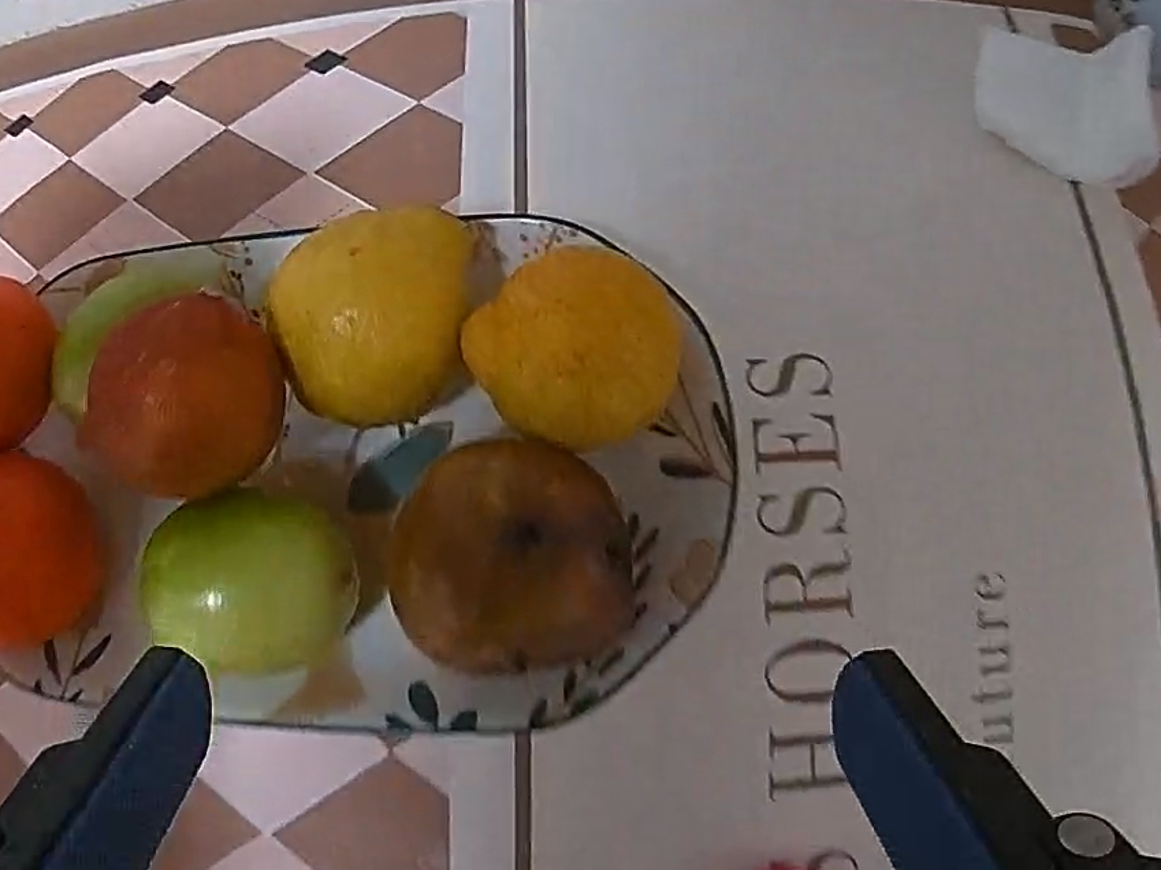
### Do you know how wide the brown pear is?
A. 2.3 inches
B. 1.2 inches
A

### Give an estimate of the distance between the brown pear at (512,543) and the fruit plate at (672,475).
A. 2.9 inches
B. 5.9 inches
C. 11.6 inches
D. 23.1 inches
A

